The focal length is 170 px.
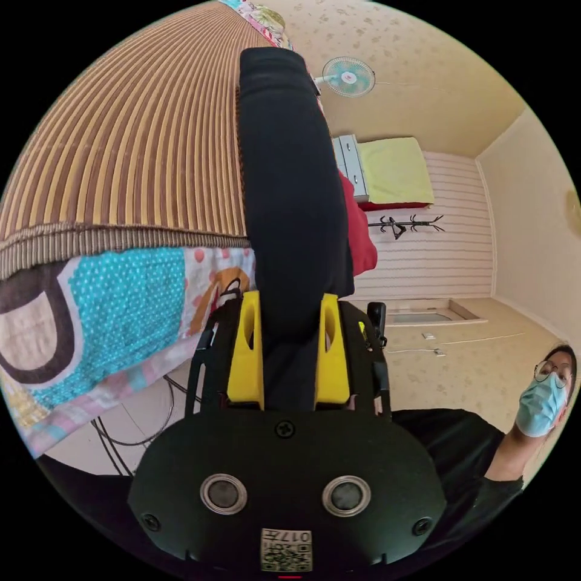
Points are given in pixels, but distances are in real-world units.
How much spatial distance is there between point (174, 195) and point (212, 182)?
0.052m

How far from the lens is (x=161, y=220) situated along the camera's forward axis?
0.093 m

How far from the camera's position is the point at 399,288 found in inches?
112.84

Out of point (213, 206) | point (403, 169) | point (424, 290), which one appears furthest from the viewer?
point (424, 290)

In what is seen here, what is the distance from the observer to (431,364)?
112.7cm

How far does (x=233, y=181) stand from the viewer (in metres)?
0.167

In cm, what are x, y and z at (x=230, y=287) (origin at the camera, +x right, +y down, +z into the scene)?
(-7.3, -1.1, 18.8)

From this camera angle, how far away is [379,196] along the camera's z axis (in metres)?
2.206

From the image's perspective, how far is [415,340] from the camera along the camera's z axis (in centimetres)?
155.5

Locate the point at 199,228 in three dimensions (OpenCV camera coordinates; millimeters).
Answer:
(-83, -59, 129)

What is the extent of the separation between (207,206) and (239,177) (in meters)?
0.078

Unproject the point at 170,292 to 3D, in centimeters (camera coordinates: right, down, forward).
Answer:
(-9.5, -0.3, 11.1)

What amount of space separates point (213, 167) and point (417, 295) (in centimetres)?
360.5

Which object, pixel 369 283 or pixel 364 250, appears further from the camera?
pixel 369 283

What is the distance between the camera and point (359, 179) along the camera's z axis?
2118 mm

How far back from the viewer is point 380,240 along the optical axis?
107.08 inches

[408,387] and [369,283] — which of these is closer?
[408,387]

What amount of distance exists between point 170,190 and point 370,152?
3.246 m

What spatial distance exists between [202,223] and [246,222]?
0.070 metres

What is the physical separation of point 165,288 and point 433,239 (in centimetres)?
361.9

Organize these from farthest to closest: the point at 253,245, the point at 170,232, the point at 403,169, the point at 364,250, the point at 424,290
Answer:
1. the point at 424,290
2. the point at 403,169
3. the point at 364,250
4. the point at 253,245
5. the point at 170,232

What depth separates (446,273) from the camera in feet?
8.040
